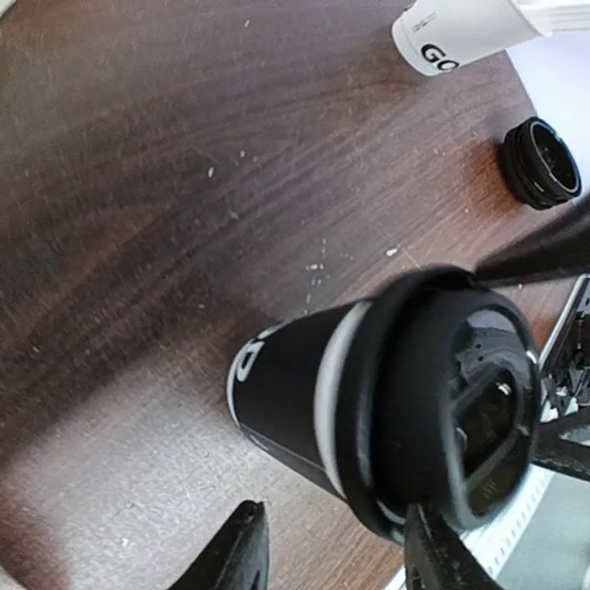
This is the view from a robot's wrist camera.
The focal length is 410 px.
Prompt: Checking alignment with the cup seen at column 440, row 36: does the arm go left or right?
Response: Right

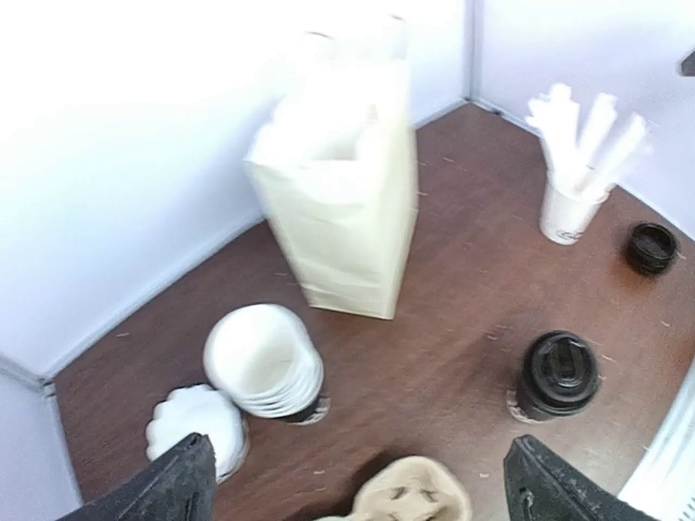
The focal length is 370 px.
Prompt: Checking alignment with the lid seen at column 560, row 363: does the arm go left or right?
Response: Right

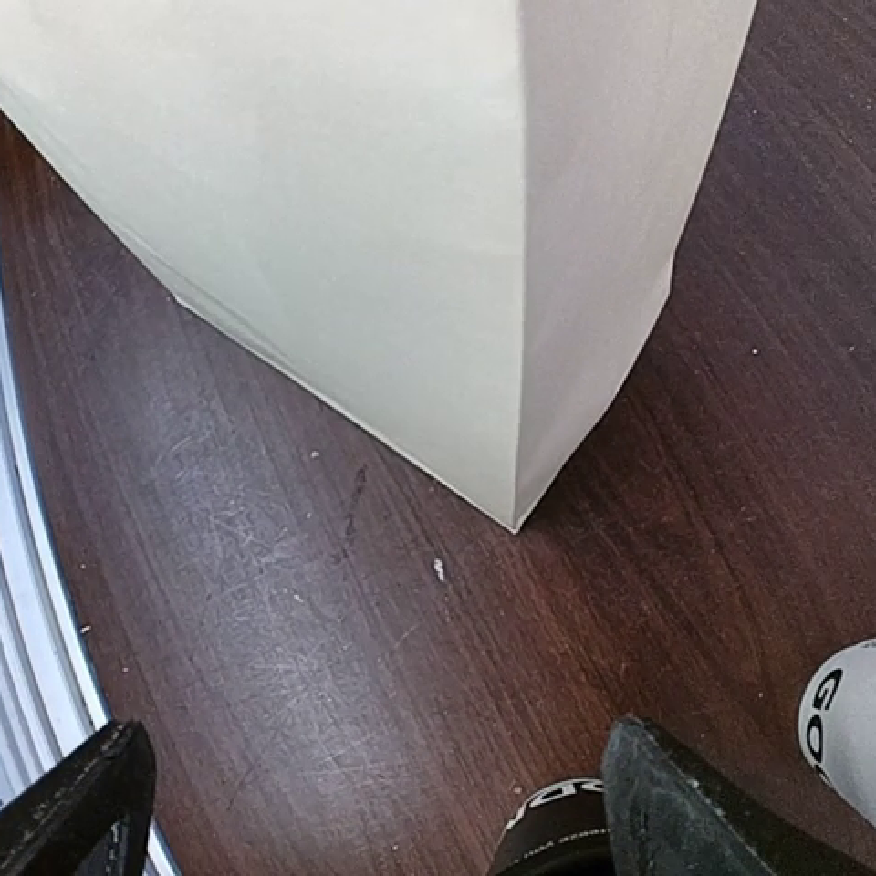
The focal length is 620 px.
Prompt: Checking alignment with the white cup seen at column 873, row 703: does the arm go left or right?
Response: Right

